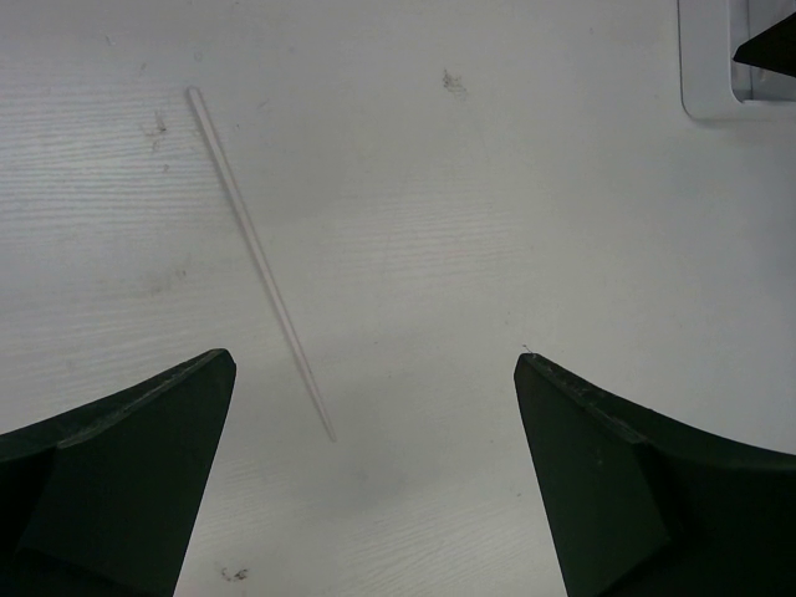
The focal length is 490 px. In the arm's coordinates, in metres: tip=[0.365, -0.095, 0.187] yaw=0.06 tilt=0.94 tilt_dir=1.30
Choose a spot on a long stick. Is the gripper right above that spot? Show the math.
Long stick: at (194, 96)
Going straight down, the gripper lands at: (275, 329)
Gap right in the picture: about -0.047 m
Gap up in the picture: about 0.135 m
Picture right, in the arm's axes = (cos(yaw), sin(yaw)) = (cos(0.06), sin(0.06)) = (0.998, 0.060)
Picture up, in the arm's axes = (-sin(yaw), cos(yaw)) = (-0.060, 0.998)
Move = gap right * picture right + gap up * picture up = -0.047 * (0.998, 0.060) + 0.135 * (-0.060, 0.998) = (-0.055, 0.132) m
New position = tip + move = (0.365, -0.095) + (-0.055, 0.132) = (0.310, 0.037) m
Length of the move = sqrt((-0.055)^2 + 0.132^2) = 0.143 m
Lined up (within 0.02 m)? 0.143 >= 0.02, so no
